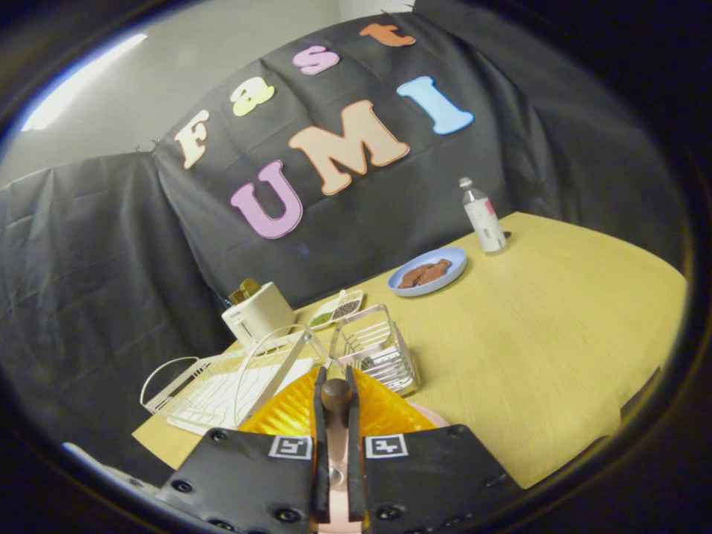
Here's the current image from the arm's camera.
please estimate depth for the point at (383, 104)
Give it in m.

0.685 m

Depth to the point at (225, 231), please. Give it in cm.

100.1 cm

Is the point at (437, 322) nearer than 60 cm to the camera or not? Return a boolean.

True

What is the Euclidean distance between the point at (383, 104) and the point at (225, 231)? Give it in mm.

913 mm

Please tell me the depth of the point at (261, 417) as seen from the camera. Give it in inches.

3.0 in

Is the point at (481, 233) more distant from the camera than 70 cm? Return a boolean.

False

